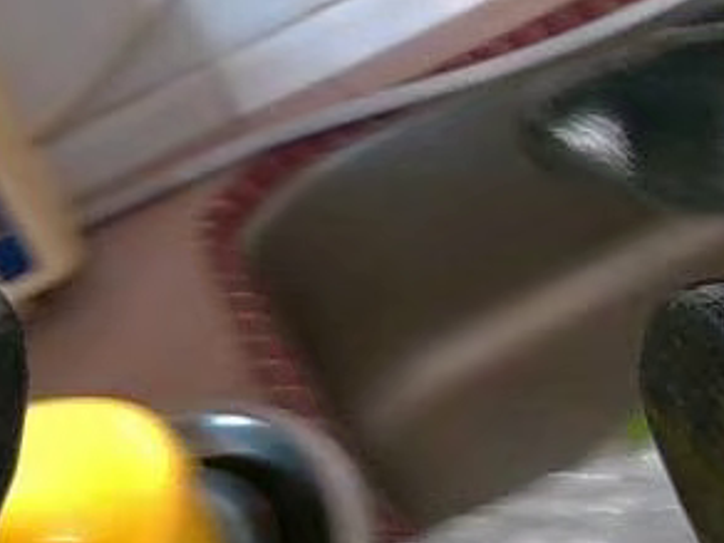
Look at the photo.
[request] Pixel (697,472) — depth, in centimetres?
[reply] 9.5
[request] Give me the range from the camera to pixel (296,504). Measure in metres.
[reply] 0.223
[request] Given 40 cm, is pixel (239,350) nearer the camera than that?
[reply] Yes.
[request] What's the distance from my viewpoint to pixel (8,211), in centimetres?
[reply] 38.1
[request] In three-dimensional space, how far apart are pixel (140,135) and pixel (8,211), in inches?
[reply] 6.8
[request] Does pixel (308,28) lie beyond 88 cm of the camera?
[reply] No.
